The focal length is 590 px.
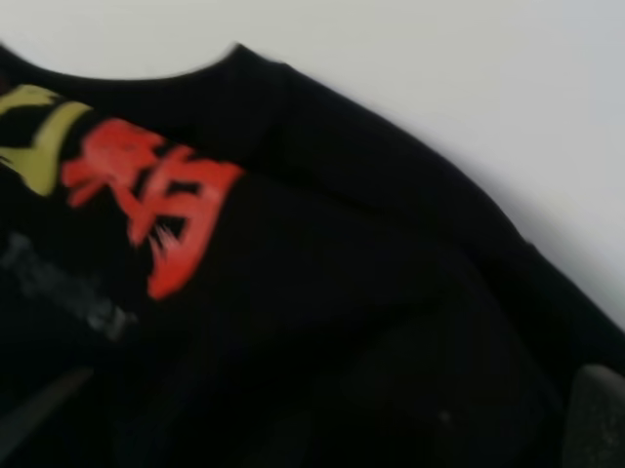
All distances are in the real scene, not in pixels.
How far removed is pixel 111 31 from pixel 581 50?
0.17 m

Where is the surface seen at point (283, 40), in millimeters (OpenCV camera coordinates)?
(-10, -75, 223)

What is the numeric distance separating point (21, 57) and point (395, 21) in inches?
5.81

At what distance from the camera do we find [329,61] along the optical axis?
0.723ft

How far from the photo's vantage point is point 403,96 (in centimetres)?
21.6

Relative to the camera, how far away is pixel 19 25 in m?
0.24

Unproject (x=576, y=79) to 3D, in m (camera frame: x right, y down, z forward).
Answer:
(0.093, -0.056, 0.208)

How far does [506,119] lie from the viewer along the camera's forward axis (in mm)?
211

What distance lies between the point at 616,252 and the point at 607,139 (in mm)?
39

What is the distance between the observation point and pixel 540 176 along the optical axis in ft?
0.68

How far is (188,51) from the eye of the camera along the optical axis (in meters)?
0.23

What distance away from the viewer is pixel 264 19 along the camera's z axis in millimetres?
225

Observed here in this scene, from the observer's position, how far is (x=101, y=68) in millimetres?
232
